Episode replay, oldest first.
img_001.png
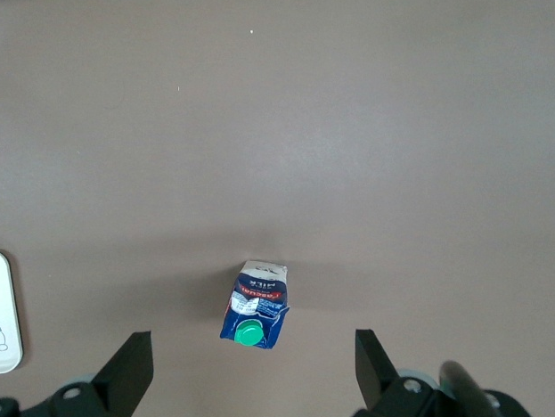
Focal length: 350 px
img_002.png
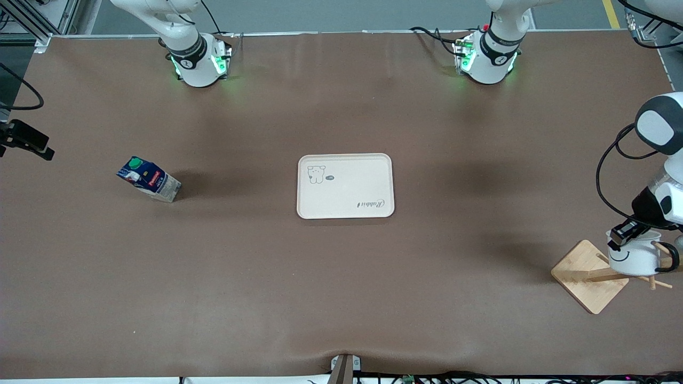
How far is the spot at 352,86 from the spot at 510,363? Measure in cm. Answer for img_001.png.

58.2

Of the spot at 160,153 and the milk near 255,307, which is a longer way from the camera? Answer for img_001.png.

spot at 160,153

